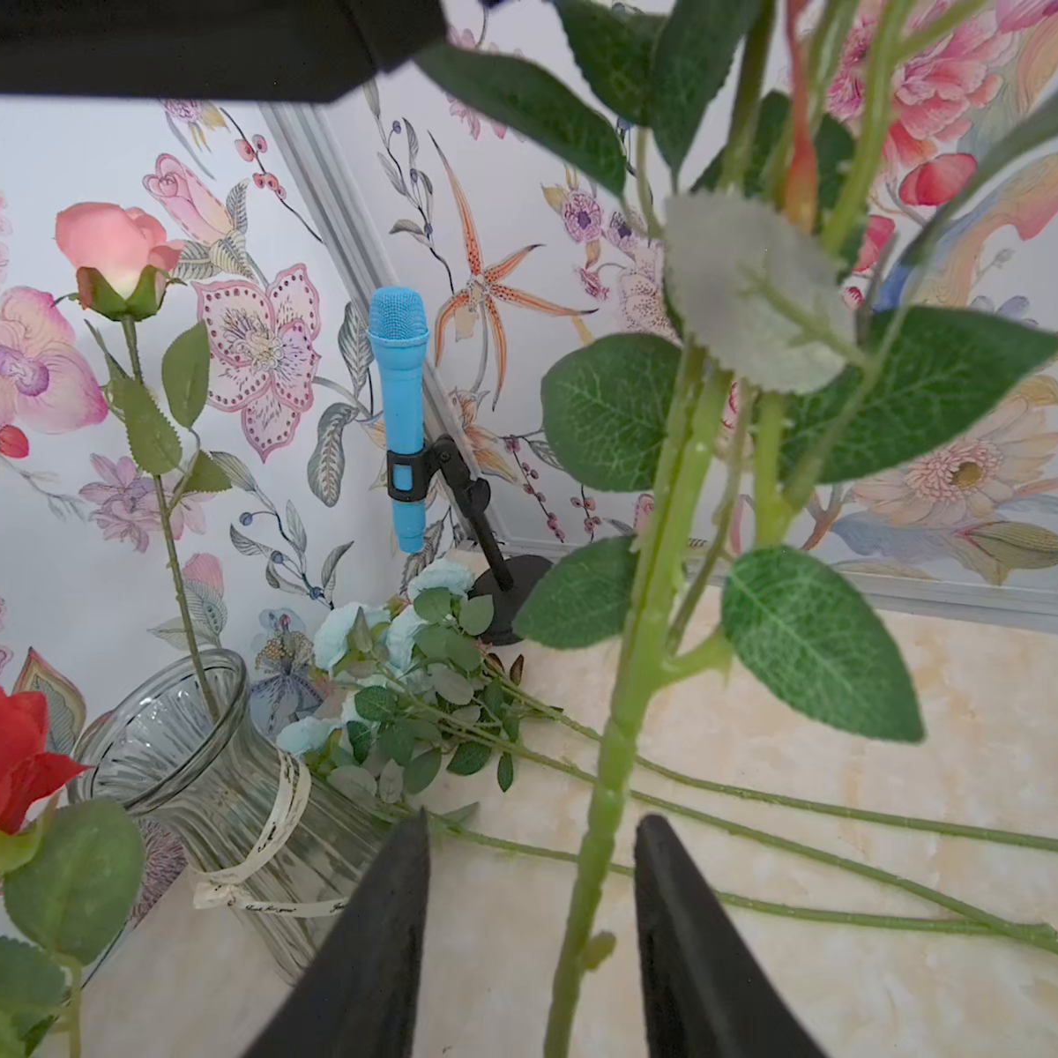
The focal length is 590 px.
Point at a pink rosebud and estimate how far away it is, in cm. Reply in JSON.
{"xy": [115, 240], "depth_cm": 33.8}
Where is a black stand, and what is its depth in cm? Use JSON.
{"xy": [509, 582], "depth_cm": 61.3}
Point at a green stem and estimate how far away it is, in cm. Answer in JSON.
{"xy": [961, 927], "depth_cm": 30.7}
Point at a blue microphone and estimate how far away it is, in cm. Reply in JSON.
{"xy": [397, 332], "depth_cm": 46.3}
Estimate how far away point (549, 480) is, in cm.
70.2
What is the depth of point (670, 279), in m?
0.080
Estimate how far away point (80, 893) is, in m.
0.193
